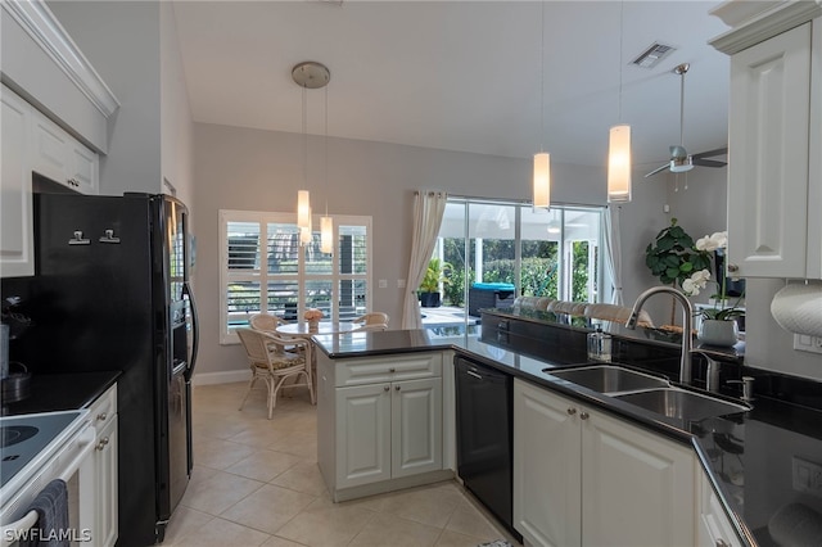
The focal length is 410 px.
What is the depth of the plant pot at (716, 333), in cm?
188.4
